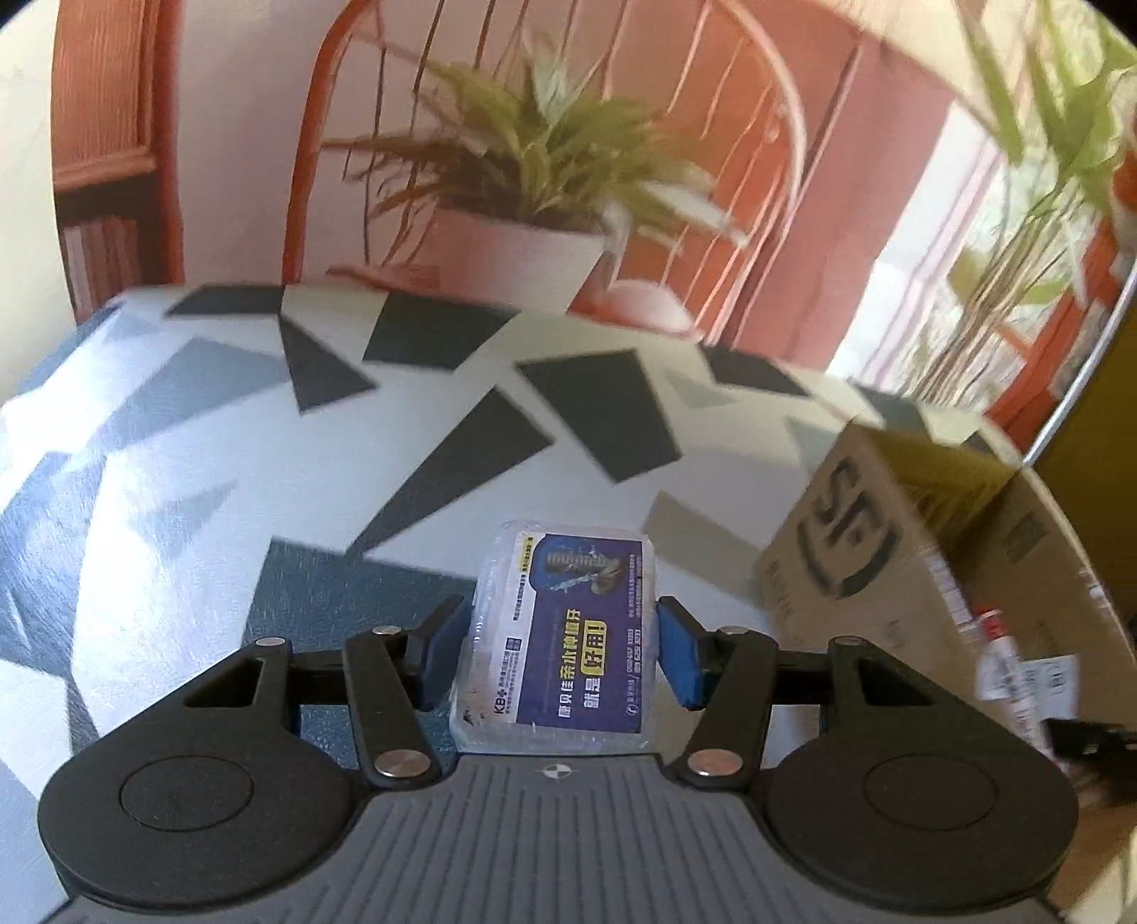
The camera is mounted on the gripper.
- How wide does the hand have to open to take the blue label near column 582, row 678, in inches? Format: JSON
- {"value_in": 1.0}
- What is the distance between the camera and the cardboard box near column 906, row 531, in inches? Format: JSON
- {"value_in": 5.9}
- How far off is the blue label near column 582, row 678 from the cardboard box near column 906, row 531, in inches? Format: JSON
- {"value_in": 4.7}
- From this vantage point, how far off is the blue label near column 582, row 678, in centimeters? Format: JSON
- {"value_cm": 11.2}
